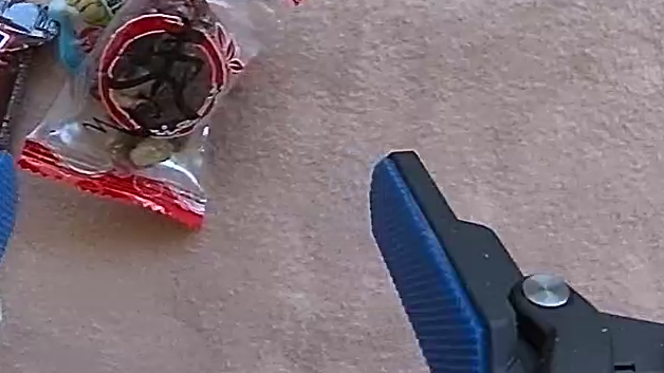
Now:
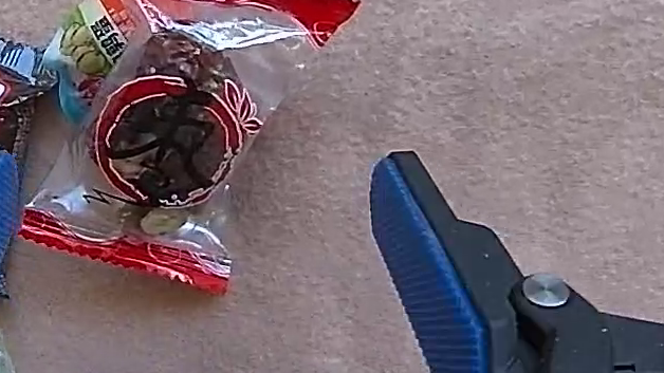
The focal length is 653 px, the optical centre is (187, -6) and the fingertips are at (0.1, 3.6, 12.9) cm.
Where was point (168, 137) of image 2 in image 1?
[163, 71]
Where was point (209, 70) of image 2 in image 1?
[203, 14]
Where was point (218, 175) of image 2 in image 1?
[203, 110]
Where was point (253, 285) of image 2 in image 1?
[225, 223]
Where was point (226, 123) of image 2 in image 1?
[214, 61]
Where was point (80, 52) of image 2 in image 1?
[83, 3]
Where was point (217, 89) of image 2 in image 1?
[208, 30]
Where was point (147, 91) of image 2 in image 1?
[148, 27]
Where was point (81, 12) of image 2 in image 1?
out of view
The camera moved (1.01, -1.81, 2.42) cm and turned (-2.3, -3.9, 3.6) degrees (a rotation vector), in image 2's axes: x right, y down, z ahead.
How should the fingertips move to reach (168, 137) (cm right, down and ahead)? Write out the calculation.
Match in image 1: (163, 71)
Lens distortion: small
With the camera's turn undone = (163, 71) rotated by (2.3, 3.9, -3.6) degrees = (211, 44)
Shift in y = 44 - 137 = -93 px
Pixels from centre = 44 - (-6) = 50 px
Depth = (focal length · move down - pixels from centre · move ahead) / shift = (653 · (-1.81) - 50 · 2.42) / (-93) = (-1181.93 - 121) / (-93) = -1302.93 / (-93) = 14.0 cm
Right of the camera = (x - centre x) · depth / focal length = (168 - 187) · 14.0 / 653 = -0.4 cm
Down from the camera = (y - centre y) · depth / focal length = (137 - (-6)) · 14.0 / 653 = 3.1 cm
Offset = (right, down, depth) - fingertips = (-0.4, 3.1, 14.0) - (0.1, 3.6, 12.9) = (-0.5, -0.5, 1.1) cm
Between the fingers? maybe
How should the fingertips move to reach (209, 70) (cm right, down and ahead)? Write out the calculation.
Match in image 1: (203, 14)
Lens distortion: small
With the camera's turn undone = (203, 14) rotated by (2.3, 3.9, -3.6) degrees = (248, -15)
Shift in y = -15 - 70 = -85 px
Pixels from centre = -15 - (-6) = -9 px
Depth = (focal length · move down - pixels from centre · move ahead) / shift = (653 · (-1.81) - (-9) · 2.42) / (-85) = (-1181.93 - (-21.78)) / (-85) = -1160.15 / (-85) = 13.6 cm
Right of the camera = (x - centre x) · depth / focal length = (209 - 187) · 13.6 / 653 = 0.5 cm
Down from the camera = (y - centre y) · depth / focal length = (70 - (-6)) · 13.6 / 653 = 1.6 cm
Offset = (right, down, depth) - fingertips = (0.5, 1.6, 13.6) - (0.1, 3.6, 12.9) = (0.4, -2.0, 0.7) cm
Between the fingers? no
